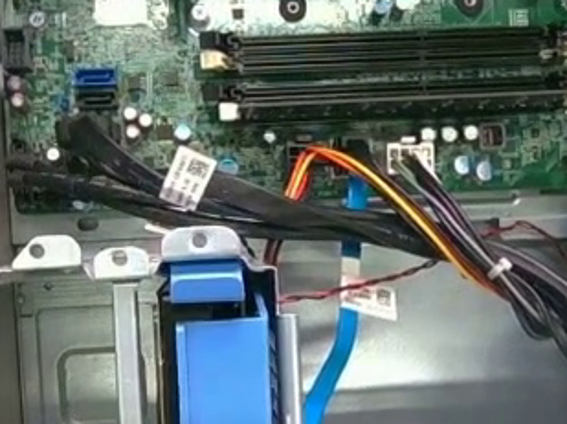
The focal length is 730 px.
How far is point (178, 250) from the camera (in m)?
0.161
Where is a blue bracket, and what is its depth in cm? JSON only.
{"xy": [226, 375], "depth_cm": 16.5}
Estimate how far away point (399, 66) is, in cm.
29.8
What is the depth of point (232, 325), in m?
0.165
